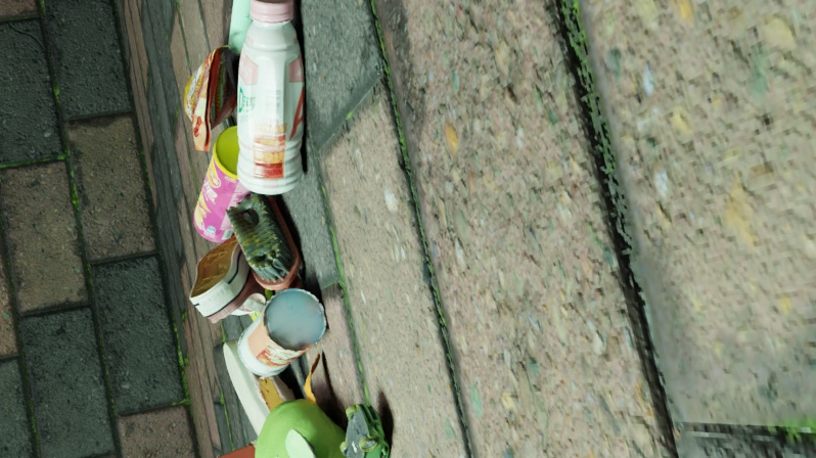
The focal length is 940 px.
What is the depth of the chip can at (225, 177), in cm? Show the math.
Edge pixels: (236, 126), (205, 239)
Real size parallel to the image plane: about 14.9 cm
Size in the image = sqrt((236 - 205)^2 + (239 - 126)^2) = 117 px
Depth = focal length * real size / size in the image = 940 * 14.9 / 117 = 119.7 cm
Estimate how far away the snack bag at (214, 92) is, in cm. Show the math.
Edge pixels: (214, 49), (208, 151)
Real size parallel to the image plane: about 12.9 cm
Size in the image = sqrt((214 - 208)^2 + (151 - 49)^2) = 102 px
Depth = focal length * real size / size in the image = 940 * 12.9 / 102 = 118.9 cm
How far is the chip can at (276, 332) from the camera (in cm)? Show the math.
Edge pixels: (246, 367), (316, 297)
Real size parallel to the image plane: about 11.5 cm
Size in the image = sqrt((316 - 246)^2 + (367 - 297)^2) = 99 px
Depth = focal length * real size / size in the image = 940 * 11.5 / 99 = 109.2 cm
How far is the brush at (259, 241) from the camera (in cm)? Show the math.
Edge pixels: (249, 194), (297, 286)
Real size parallel to the image plane: about 12.1 cm
Size in the image = sqrt((297 - 249)^2 + (286 - 194)^2) = 104 px
Depth = focal length * real size / size in the image = 940 * 12.1 / 104 = 109.4 cm
